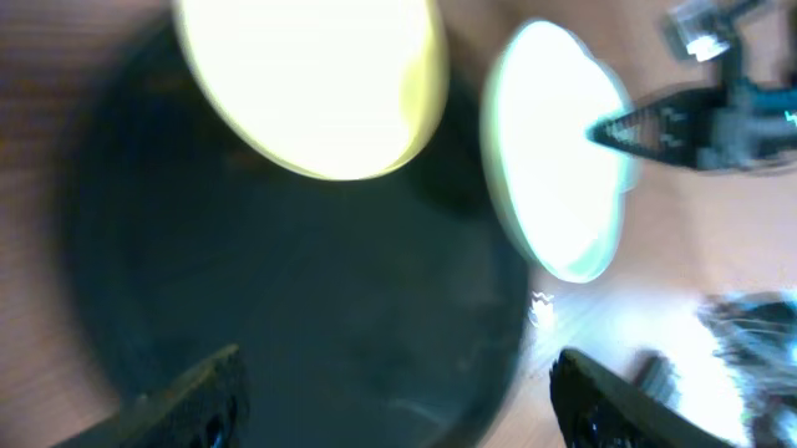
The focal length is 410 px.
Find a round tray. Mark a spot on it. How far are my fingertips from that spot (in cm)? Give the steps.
Where the fingertips would meet: pixel (397, 368), depth ≈ 9.5 cm
Round tray: pixel (358, 278), depth ≈ 28.9 cm
Forward = object depth - fingertip depth = 28.9 - 9.5 = 19.4 cm
Right of the fingertips ≈ -3.0 cm
Down from the fingertips ≈ 0.4 cm
Straight-line distance = sqrt(forward^2 + right^2 + down^2) = sqrt(19.4^2 + (-3.0)^2 + 0.4^2) = 19.6 cm
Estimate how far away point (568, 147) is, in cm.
35.7
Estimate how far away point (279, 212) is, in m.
0.262
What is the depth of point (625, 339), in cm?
52.5
